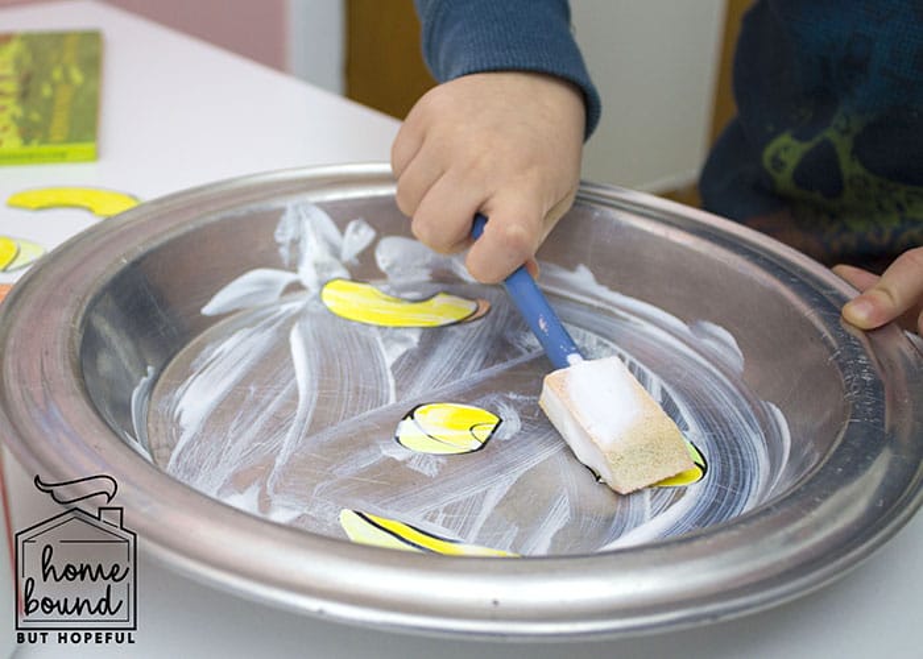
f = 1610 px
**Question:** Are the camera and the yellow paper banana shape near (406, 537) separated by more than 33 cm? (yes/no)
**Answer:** yes

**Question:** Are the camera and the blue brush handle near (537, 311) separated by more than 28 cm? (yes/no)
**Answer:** yes

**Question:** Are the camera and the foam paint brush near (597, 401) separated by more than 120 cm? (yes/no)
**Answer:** no

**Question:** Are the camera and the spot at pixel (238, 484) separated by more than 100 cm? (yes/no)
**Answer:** no

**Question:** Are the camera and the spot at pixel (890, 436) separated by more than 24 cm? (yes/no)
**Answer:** yes

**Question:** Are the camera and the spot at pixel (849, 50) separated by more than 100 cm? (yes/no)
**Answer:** no

